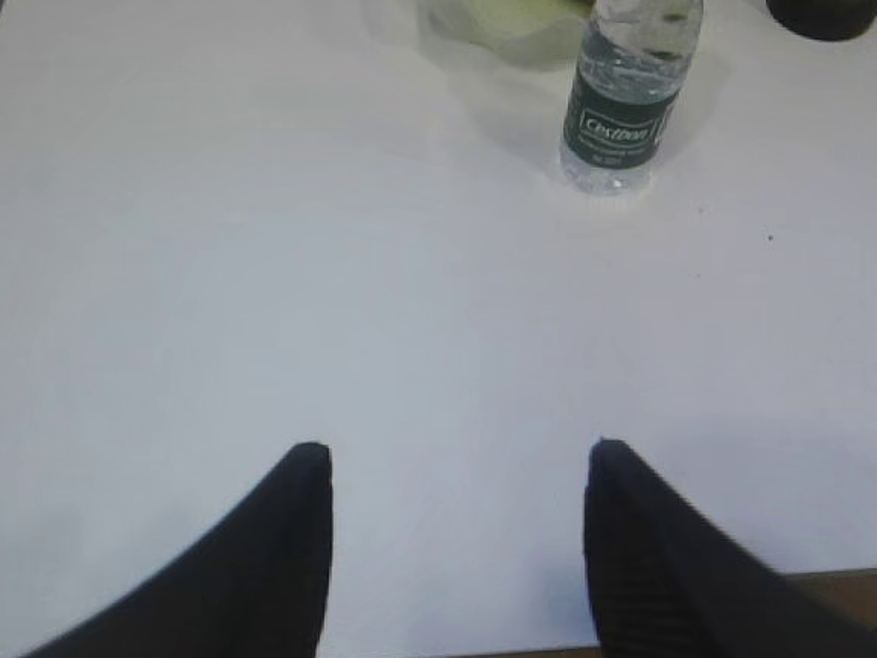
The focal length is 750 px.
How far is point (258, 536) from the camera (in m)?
0.09
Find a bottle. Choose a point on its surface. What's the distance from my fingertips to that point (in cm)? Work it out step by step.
Where the fingertips would meet: pixel (458, 495), depth ≈ 12.0 cm
Bottle: pixel (646, 19), depth ≈ 37.7 cm
Ahead = object depth - fingertip depth = 37.7 - 12.0 = 25.7 cm
Right of the fingertips ≈ 9.9 cm
Down from the fingertips ≈ -17.1 cm
Total distance = √(ahead² + right² + down²) = √(25.7² + 9.9² + (-17.1)²) = 32.4 cm
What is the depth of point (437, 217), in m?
0.48
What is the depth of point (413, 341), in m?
0.43
